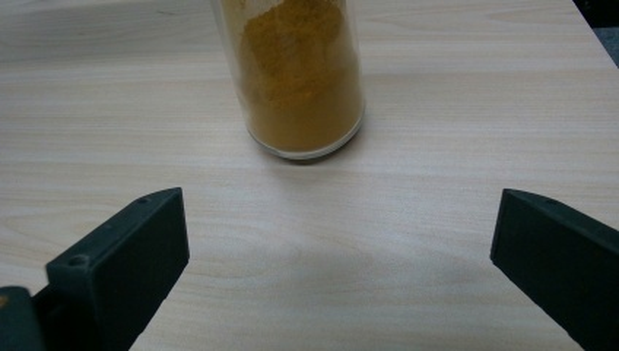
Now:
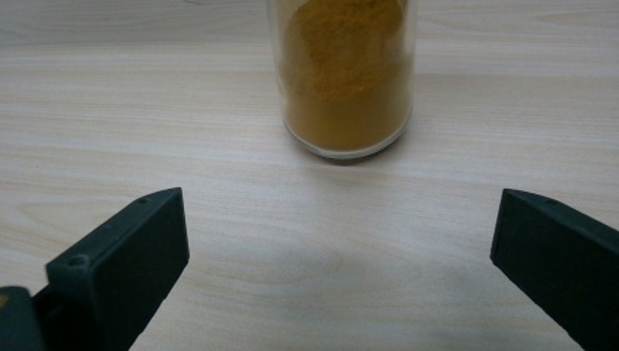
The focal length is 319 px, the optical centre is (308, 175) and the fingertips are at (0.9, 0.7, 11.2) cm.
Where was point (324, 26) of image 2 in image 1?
[275, 37]
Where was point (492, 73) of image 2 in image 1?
[443, 71]
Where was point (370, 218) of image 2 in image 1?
[327, 213]
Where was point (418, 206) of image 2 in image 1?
[372, 200]
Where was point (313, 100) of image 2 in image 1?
[266, 107]
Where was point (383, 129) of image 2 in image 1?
[336, 130]
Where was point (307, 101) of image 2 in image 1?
[262, 109]
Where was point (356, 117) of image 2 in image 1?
[309, 121]
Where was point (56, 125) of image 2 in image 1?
[34, 139]
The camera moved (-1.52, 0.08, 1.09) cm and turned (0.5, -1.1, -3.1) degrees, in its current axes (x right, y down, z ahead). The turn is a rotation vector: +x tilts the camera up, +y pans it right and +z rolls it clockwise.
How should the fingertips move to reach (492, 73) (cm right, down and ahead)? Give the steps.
In image 1: (443, 71)
Lens distortion: small
Without the rotation = (443, 71) rotated by (-0.5, 1.1, 3.1) degrees = (455, 81)
Disparity in x = 455 - 492 = -37 px
Pixels from centre = 455 - 308 = 147 px
Depth = (focal length · move right - pixels from centre · move ahead) / disparity = (319 · (-1.52) - 147 · 1.09) / (-37) = (-484.88 - 160.23) / (-37) = -645.11 / (-37) = 17.4 cm
Right of the camera = (x - centre x) · depth / focal length = (492 - 308) · 17.4 / 319 = 10.0 cm
Down from the camera = (y - centre y) · depth / focal length = (73 - 175) · 17.4 / 319 = -5.6 cm
From the fingertips = (right, down, depth) - fingertips = (10.0, -5.6, 17.4) - (0.9, 0.7, 11.2) = (9.1, -6.3, 6.2) cm
If I closed now, would that point be between the fingertips? no
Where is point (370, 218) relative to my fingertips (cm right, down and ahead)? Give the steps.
In image 1: (327, 213)
Lens distortion: small
Without the rotation = (327, 213) rotated by (-0.5, 1.1, 3.1) degrees = (331, 217)
Disparity in x = 331 - 370 = -39 px
Pixels from centre = 331 - 308 = 23 px
Depth = (focal length · move right - pixels from centre · move ahead) / disparity = (319 · (-1.52) - 23 · 1.09) / (-39) = (-484.88 - 25.07) / (-39) = -509.95 / (-39) = 13.1 cm
Right of the camera = (x - centre x) · depth / focal length = (370 - 308) · 13.1 / 319 = 2.5 cm
Down from the camera = (y - centre y) · depth / focal length = (218 - 175) · 13.1 / 319 = 1.8 cm
From the fingertips = (right, down, depth) - fingertips = (2.5, 1.8, 13.1) - (0.9, 0.7, 11.2) = (1.6, 1.1, 1.9) cm
If I closed now, would that point be between the fingertips? maybe
